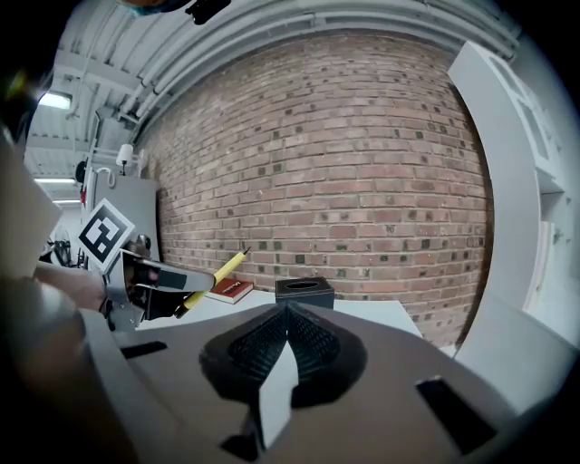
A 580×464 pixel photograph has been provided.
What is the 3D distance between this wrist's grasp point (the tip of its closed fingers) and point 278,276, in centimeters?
52.8

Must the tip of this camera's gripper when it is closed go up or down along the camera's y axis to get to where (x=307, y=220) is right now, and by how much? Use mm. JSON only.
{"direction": "up", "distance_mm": 103}

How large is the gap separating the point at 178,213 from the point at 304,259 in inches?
35.80

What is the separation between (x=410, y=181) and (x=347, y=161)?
0.870ft

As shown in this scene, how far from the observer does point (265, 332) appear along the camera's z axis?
0.077m

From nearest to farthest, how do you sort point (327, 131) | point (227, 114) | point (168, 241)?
point (327, 131) < point (227, 114) < point (168, 241)

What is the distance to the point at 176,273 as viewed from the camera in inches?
5.38

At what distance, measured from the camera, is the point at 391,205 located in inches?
17.73

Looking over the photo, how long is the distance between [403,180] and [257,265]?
0.730 meters

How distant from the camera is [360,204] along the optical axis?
48.8 centimetres

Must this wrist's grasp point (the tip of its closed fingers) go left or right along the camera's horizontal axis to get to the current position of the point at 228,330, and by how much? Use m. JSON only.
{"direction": "left", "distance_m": 0.027}

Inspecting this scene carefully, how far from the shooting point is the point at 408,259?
1.448 feet

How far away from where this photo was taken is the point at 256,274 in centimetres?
64.6

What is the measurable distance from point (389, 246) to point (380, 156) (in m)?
0.357

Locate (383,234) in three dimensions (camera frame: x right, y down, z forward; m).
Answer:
(0.360, 0.005, 0.468)

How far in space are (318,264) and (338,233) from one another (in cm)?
15.1

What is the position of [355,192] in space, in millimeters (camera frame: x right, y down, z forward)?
(253, -156, 489)

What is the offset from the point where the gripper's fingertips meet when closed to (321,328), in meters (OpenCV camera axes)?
(0.025, 0.002, -0.038)

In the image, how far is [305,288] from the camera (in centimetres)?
45.0

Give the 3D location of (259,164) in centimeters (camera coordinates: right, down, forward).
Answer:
(-14.5, -32.2, 59.5)

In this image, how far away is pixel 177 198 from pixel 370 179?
116.8cm

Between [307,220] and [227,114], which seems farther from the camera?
[227,114]

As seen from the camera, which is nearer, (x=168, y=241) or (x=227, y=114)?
(x=227, y=114)

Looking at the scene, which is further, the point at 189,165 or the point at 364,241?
the point at 189,165

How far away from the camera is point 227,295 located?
0.516 meters

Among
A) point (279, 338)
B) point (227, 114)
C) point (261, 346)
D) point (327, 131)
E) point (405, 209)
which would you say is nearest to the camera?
point (261, 346)

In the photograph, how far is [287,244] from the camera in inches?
23.09
